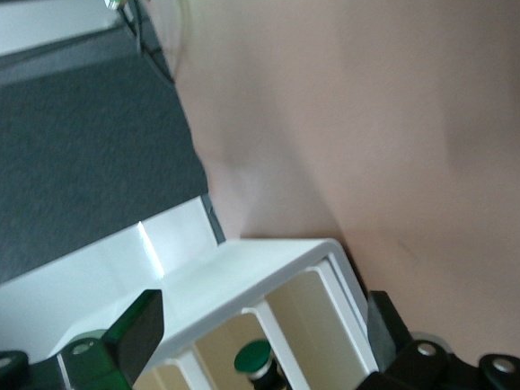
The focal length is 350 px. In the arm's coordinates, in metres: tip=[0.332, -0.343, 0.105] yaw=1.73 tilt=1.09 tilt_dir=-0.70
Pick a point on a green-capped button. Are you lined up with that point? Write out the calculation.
Green-capped button: at (253, 356)
Going straight down, the gripper lands at: (423, 206)
Offset right in the image ~ -0.060 m
Offset up in the image ~ -0.184 m
Image right, in the arm's axes = (cos(yaw), sin(yaw)) = (cos(1.73), sin(1.73)) = (-0.159, 0.987)
Image up, in the arm's axes = (-sin(yaw), cos(yaw)) = (-0.987, -0.159)
Move = offset right * image right + offset up * image up = -0.060 * (-0.159, 0.987) + (-0.184) * (-0.987, -0.159) = (0.191, -0.030) m
Goal = tip + move = (0.332, -0.343) + (0.191, -0.030) = (0.523, -0.373) m
Distance to move = sqrt(0.191**2 + (-0.030)**2) = 0.193 m
Lined up (within 0.02 m)? 0.193 >= 0.02, so no
